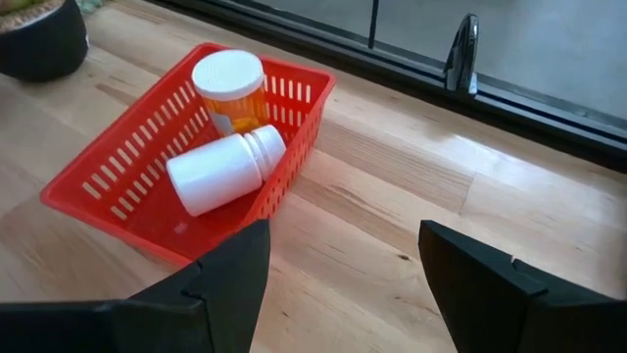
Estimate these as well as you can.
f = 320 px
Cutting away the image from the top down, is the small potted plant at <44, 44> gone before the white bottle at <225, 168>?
yes
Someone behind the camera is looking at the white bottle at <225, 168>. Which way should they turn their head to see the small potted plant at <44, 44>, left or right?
left
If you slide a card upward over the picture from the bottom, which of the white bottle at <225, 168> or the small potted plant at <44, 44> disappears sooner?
the white bottle
